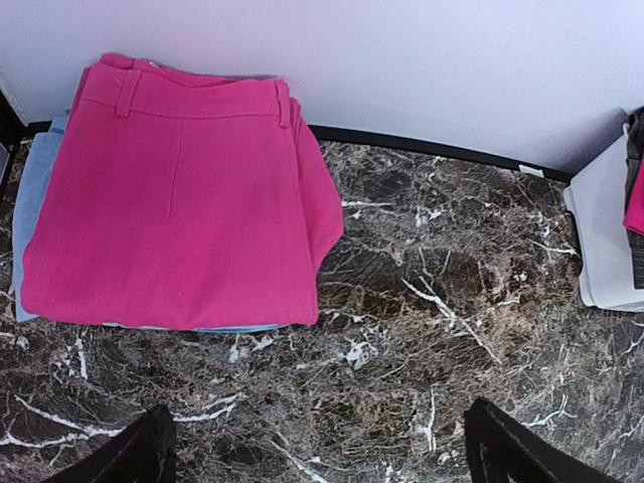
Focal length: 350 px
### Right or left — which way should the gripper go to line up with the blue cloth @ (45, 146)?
Left

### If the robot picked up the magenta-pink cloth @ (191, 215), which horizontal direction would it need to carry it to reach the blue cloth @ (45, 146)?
Left

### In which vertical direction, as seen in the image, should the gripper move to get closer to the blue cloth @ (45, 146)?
Up

